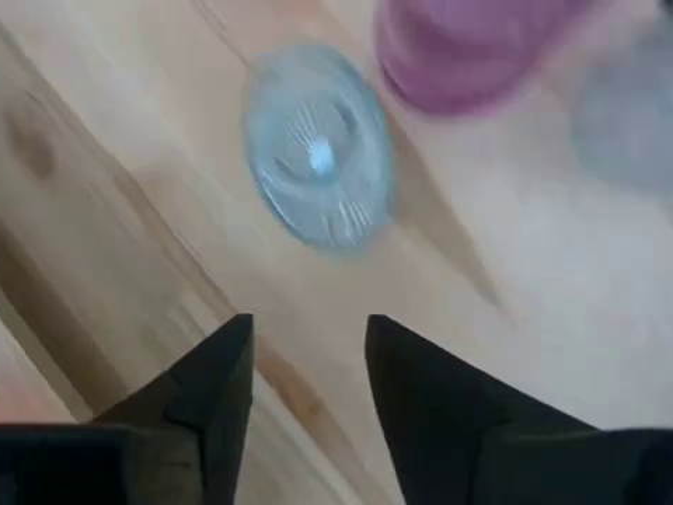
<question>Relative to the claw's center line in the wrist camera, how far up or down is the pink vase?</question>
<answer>Up by 66 mm.</answer>
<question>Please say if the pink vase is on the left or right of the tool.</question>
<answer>Right.</answer>
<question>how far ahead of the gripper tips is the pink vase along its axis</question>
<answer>68 mm.</answer>
